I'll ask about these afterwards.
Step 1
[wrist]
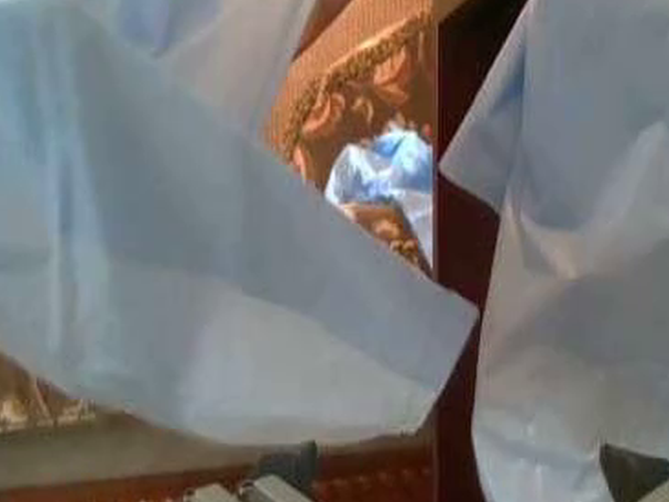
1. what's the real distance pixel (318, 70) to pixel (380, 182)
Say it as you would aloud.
sixty-three centimetres
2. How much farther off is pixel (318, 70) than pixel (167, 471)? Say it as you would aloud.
eighty-one centimetres
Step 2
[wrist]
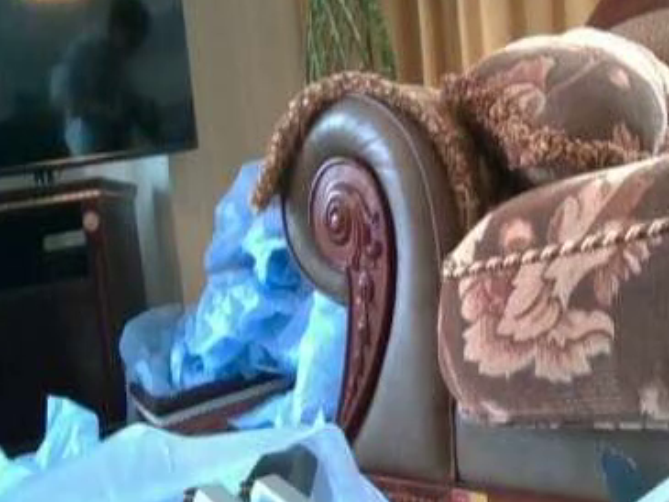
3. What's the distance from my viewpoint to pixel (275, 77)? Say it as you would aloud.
two hundred forty-five centimetres
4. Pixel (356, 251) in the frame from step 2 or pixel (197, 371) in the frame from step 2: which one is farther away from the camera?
pixel (197, 371) in the frame from step 2
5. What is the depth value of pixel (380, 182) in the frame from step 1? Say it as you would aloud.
one hundred thirty centimetres
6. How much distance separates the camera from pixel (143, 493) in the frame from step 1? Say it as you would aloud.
one hundred one centimetres
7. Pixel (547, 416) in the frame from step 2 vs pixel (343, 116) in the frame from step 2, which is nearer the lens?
pixel (547, 416) in the frame from step 2
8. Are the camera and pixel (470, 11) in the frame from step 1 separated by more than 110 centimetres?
no
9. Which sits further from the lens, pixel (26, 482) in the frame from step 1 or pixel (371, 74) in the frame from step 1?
pixel (371, 74) in the frame from step 1
